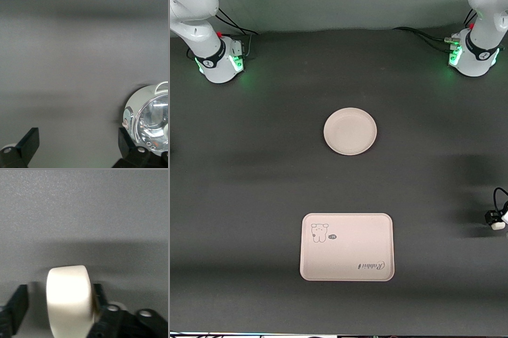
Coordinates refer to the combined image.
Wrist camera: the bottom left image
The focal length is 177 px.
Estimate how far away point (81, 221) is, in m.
0.16
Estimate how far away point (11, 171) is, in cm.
16.1
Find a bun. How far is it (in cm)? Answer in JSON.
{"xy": [67, 300], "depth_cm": 13.2}
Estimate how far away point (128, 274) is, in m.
0.16
